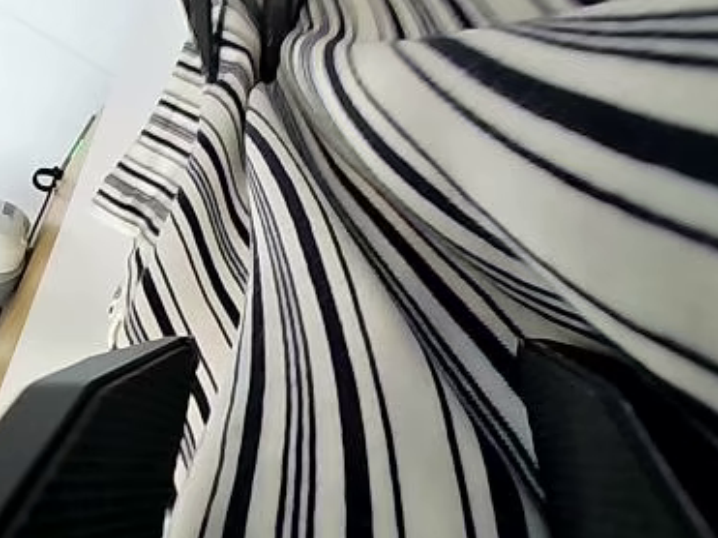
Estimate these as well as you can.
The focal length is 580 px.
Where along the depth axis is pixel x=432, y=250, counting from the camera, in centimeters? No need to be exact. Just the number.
12
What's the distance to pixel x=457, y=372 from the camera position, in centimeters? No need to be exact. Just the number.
10
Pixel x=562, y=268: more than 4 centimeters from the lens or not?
yep
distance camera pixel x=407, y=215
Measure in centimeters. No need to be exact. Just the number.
13
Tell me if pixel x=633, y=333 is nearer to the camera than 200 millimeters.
yep
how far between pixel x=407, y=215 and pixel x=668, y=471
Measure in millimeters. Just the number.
83
